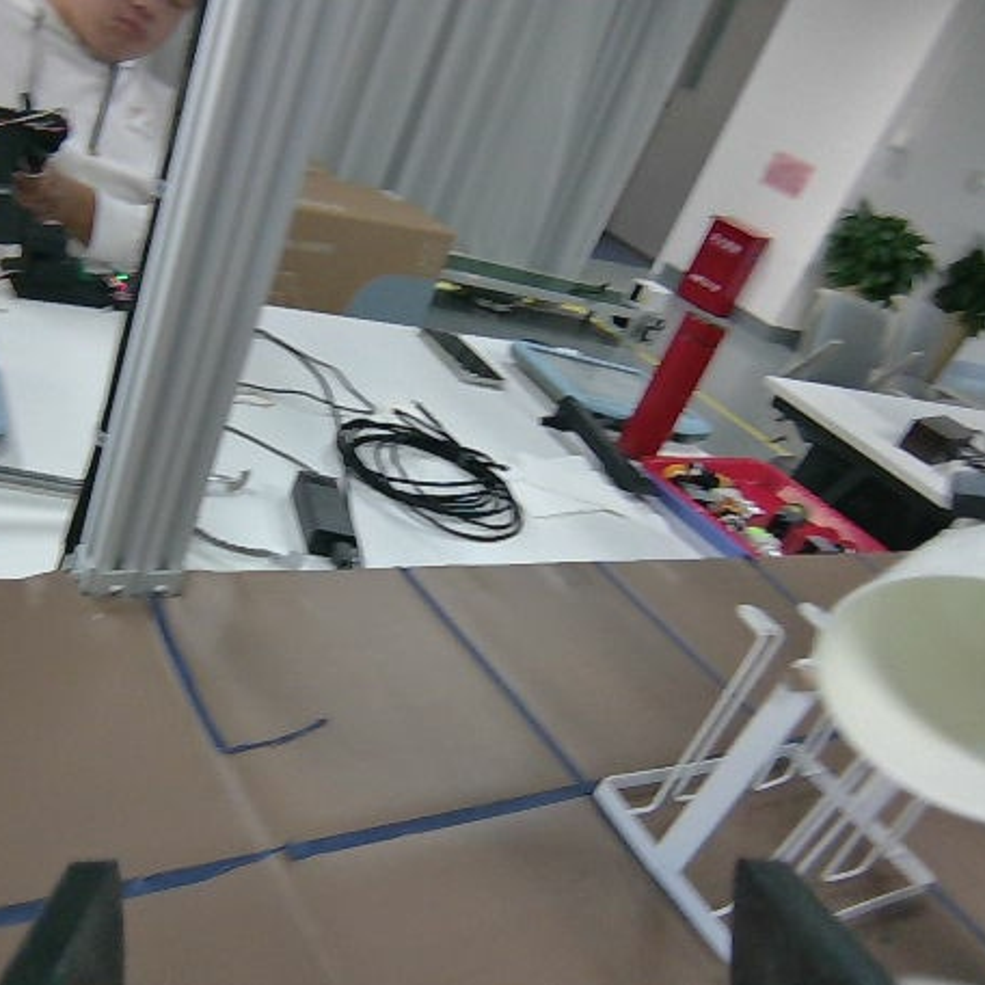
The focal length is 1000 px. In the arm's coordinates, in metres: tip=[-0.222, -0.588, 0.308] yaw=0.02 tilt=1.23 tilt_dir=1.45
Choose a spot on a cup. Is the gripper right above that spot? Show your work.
Cup: pixel (945, 700)
Spot straight below the gripper: below the picture
Error right in the picture ≈ 0.234 m
Error up in the picture ≈ 0.188 m
Picture right, in the arm's axes = (cos(yaw), sin(yaw)) = (cos(0.02), sin(0.02)) = (1.000, 0.020)
Picture up, in the arm's axes = (-sin(yaw), cos(yaw)) = (-0.020, 1.000)
Move = error right * picture right + error up * picture up = 0.234 * (1.000, 0.020) + 0.188 * (-0.020, 1.000) = (0.230, 0.193) m
Goal = tip + move = (-0.222, -0.588) + (0.230, 0.193) = (0.008, -0.395) m
Length of the move = sqrt(0.230^2 + 0.193^2) = 0.300 m
Lined up (within 0.02 m)? 0.300 >= 0.02, so no
